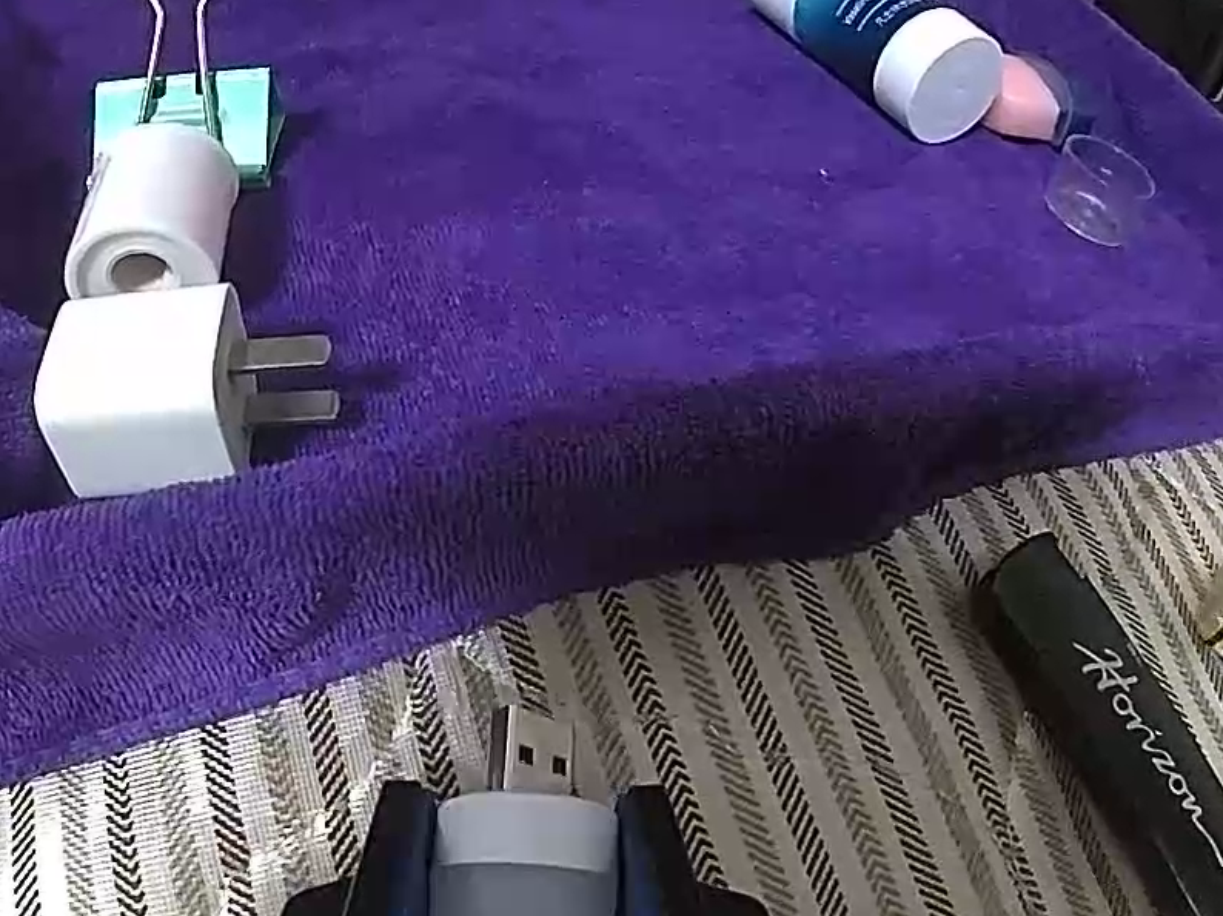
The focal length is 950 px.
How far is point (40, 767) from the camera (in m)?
0.124
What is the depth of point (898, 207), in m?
0.198
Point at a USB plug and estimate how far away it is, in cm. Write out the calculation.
Pixel: (522, 861)
Opposite edges: (436, 842), (616, 855)
Size in pixels = sqrt((616 - 436)**2 + (855 - 842)**2) = 180 px
Physical size ~ 2.1 cm
Depth = focal length * physical size / size in pixels = 950 * 2.1 / 180 = 11.1 cm
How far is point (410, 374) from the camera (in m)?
0.161
